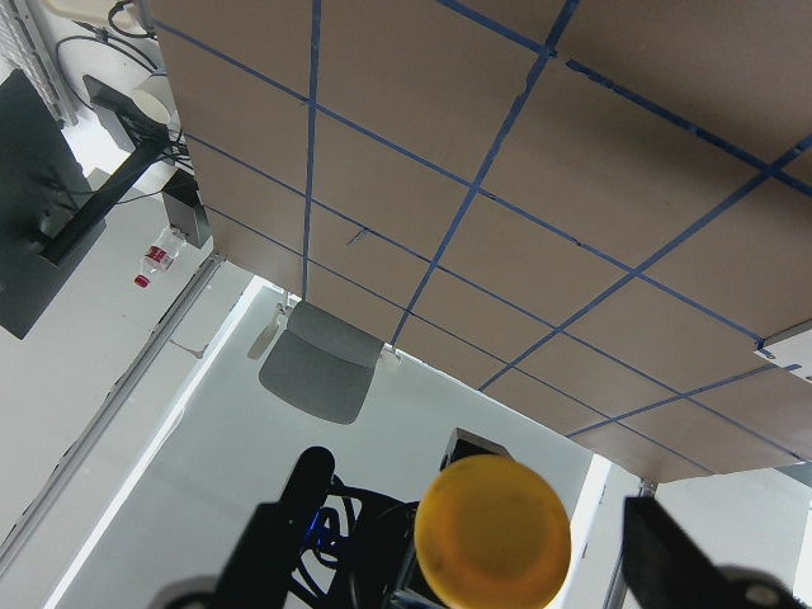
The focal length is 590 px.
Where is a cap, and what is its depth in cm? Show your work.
Position in the image: (494, 534)
Endpoints: (414, 530), (570, 530)
Span in pixels = 570 - 414 = 156 px
Physical span: about 5.4 cm
Distance from the camera = focal length * physical span / span in pixels = 590 * 5.4 / 156 = 20.4 cm
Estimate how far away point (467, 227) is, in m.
0.860
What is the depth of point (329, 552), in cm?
35.1
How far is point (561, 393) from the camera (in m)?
1.221
